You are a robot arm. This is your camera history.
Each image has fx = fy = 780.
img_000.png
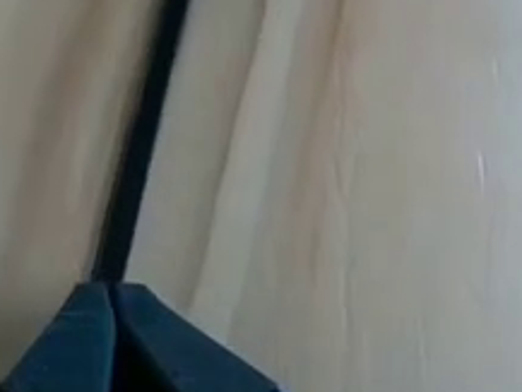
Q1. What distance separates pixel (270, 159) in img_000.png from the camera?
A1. I'd say 4.6 inches.

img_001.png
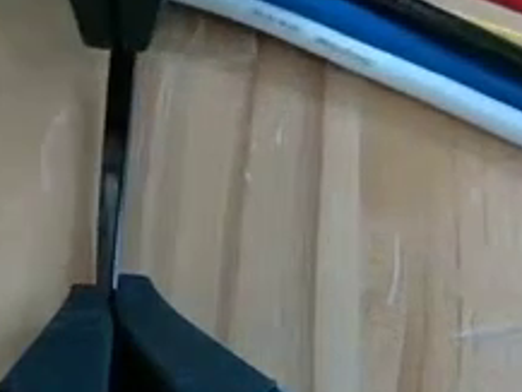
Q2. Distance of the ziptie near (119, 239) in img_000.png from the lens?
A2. The depth is 4.2 inches.

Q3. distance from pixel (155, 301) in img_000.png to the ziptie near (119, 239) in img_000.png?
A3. My estimate is 0.5 inches.

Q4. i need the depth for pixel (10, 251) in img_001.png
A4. I'd say 4.4 inches.

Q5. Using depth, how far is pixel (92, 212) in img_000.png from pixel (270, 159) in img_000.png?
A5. Roughly 1.1 inches in a straight line.

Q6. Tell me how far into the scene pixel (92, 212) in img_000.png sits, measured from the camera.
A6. Around 4.2 inches.

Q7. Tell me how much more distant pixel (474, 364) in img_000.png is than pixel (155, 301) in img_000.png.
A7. Around 0.9 inches, I think.

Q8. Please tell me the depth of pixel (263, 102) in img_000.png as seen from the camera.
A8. Around 4.7 inches.

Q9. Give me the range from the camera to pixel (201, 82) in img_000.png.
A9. About 4.6 inches from the camera.

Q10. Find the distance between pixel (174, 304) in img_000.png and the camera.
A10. 4.2 inches.

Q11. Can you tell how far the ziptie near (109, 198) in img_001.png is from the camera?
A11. About 4.4 inches from the camera.

